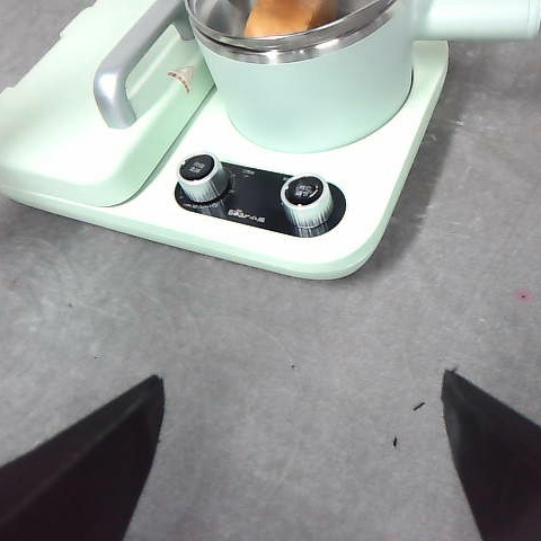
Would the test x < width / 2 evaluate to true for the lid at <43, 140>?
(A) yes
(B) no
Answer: (A) yes
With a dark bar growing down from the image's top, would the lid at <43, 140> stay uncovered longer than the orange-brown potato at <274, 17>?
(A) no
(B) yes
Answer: (B) yes
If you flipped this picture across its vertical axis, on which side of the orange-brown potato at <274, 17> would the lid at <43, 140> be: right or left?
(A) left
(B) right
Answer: (B) right
